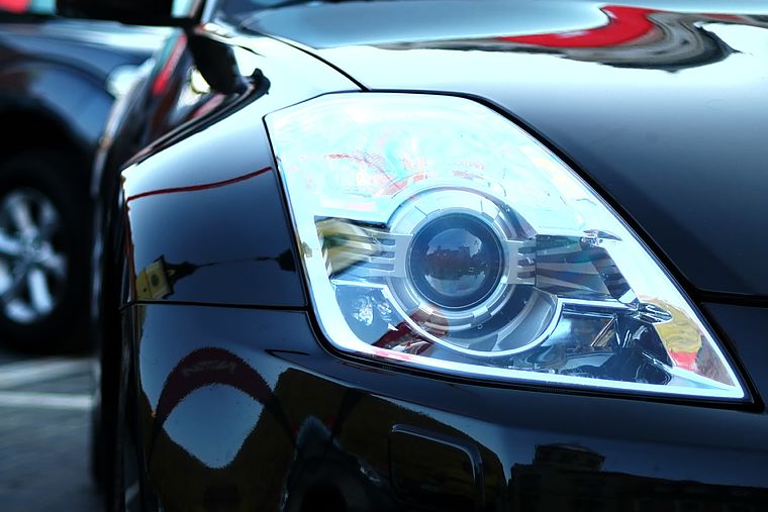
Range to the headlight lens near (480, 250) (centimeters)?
~156.6 cm
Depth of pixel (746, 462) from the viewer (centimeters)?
~143.4 cm
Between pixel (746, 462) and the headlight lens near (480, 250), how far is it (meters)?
~0.304 m
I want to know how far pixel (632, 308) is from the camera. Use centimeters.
~154.7 cm
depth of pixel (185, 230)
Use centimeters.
~162.3 cm
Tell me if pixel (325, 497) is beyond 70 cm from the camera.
yes
